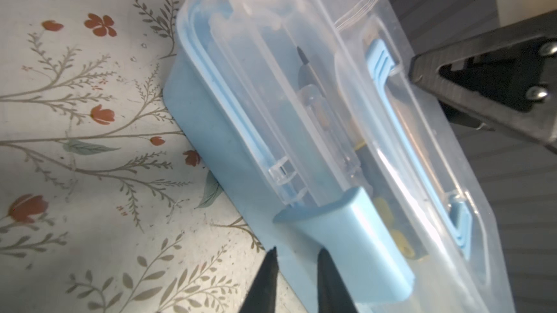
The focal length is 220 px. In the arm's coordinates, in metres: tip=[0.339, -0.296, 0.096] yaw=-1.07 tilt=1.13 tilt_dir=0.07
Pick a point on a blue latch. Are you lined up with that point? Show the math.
Blue latch: pixel (351, 239)
Spot straight below the gripper: (215, 265)
Offset right in the image ≈ 0.004 m
Offset up in the image ≈ 0.007 m
Image right, in the arm's axes = (cos(yaw), sin(yaw)) = (cos(-1.07), sin(-1.07)) = (0.480, -0.877)
Image up, in the arm's axes = (-sin(yaw), cos(yaw)) = (0.877, 0.480)
Move = offset right × image right + offset up × image up = 0.004 × (0.480, -0.877) + 0.007 × (0.877, 0.480) = (0.008, 0.000) m
New position = tip + move = (0.339, -0.296) + (0.008, 0.000) = (0.347, -0.296) m
Length of the move = √(0.008² + 0.000²) = 0.008 m
Lined up (within 0.02 m)? 0.008 < 0.02, so yes
